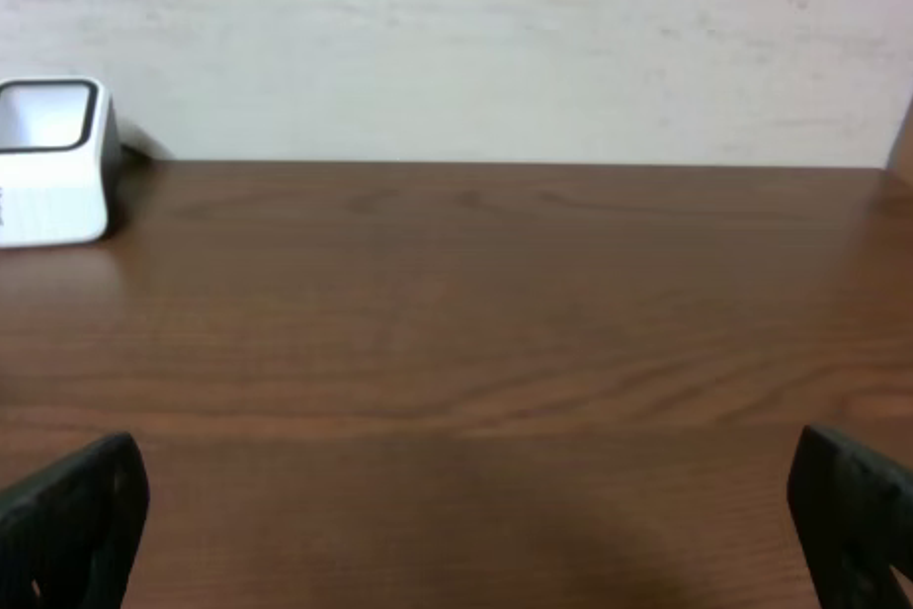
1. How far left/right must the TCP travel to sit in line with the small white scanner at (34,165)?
About 28.3 centimeters to the left, I think.
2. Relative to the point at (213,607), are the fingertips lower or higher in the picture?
The fingertips are higher in the picture.
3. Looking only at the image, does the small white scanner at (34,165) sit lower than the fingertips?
No.
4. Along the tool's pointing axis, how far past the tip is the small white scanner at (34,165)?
Around 33.5 centimeters forward.
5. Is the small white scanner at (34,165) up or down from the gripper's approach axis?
It's down.
